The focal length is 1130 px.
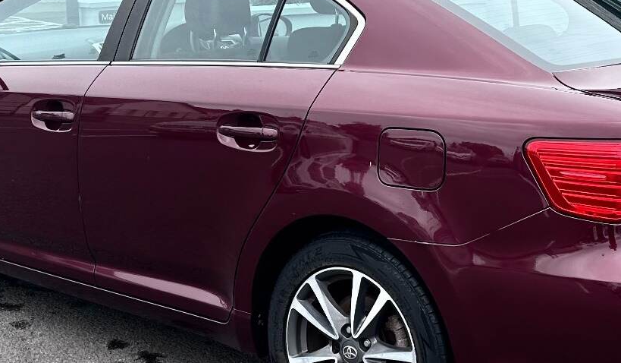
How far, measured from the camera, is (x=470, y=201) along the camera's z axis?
2833 millimetres

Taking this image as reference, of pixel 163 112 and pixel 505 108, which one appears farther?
pixel 163 112

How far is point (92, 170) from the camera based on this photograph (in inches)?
153

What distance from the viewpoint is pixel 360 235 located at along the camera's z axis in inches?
122

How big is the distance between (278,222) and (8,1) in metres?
1.89

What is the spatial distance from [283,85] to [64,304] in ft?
6.33

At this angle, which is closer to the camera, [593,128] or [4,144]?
[593,128]

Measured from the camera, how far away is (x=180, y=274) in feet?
12.1

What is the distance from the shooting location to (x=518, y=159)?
109 inches

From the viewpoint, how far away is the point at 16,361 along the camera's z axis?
4.15 m

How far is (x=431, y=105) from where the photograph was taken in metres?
2.97

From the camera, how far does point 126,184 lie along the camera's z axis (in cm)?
376

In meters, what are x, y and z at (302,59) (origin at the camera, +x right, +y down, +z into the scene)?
(-0.02, -0.36, 3.37)

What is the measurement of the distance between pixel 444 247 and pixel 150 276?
4.17 feet

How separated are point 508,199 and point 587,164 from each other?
215 millimetres

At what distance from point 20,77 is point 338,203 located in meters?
1.67

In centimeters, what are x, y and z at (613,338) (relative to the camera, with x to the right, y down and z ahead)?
(72, 37, 266)

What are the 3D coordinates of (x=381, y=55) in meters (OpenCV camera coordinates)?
(0.20, -0.36, 3.18)

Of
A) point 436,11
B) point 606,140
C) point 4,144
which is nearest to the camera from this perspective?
point 606,140

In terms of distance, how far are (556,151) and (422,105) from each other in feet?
1.38

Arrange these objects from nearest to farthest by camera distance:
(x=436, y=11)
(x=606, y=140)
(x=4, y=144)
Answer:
(x=606, y=140)
(x=436, y=11)
(x=4, y=144)

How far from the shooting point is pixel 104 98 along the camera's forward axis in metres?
3.83
